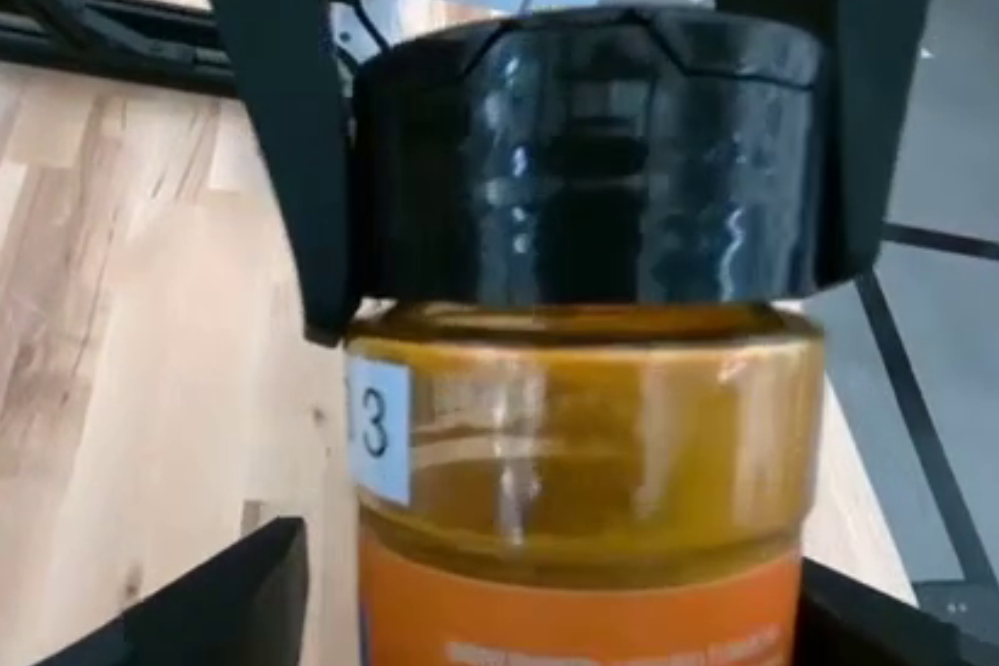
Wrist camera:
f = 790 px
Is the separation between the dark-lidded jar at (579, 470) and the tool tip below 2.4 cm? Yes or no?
no
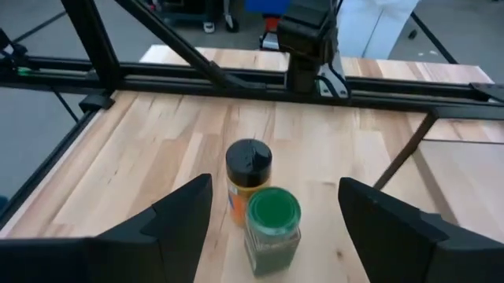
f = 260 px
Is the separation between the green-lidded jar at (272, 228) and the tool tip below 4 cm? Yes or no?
no
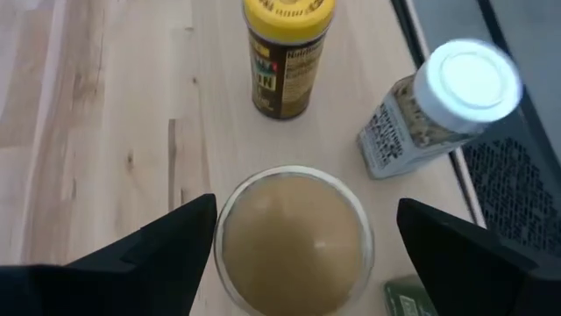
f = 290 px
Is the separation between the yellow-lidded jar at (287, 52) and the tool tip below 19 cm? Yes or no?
yes
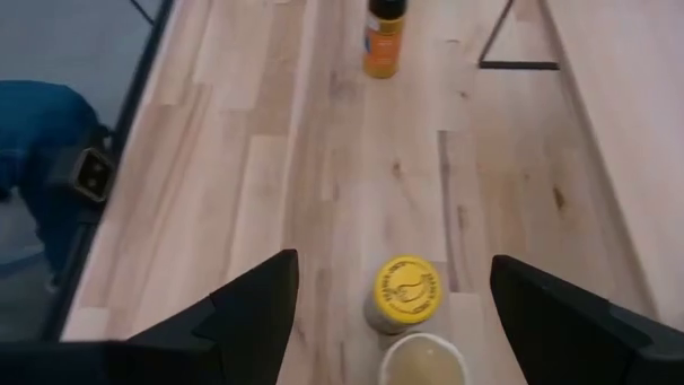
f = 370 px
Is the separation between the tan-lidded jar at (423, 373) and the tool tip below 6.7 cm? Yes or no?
no
